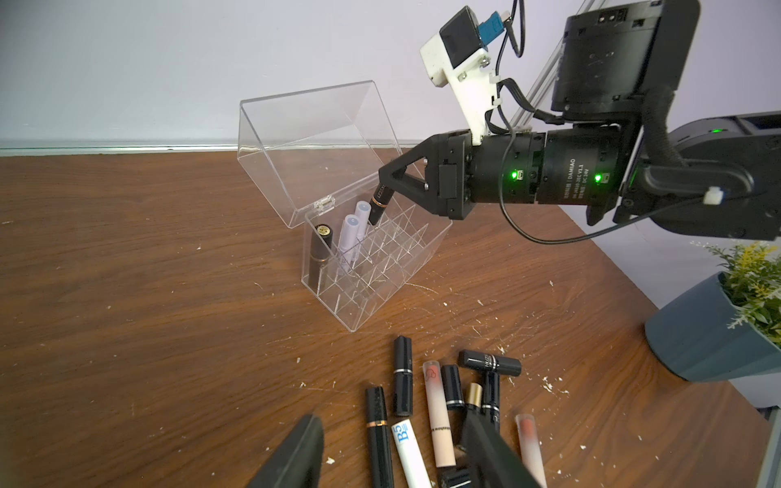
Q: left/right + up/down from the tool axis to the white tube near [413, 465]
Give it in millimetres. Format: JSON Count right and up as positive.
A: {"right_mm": 20, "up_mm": -165}
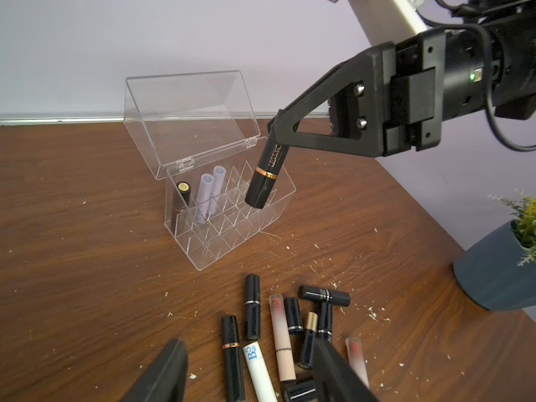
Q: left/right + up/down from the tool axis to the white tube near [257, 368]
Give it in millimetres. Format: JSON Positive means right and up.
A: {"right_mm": 11, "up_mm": -168}
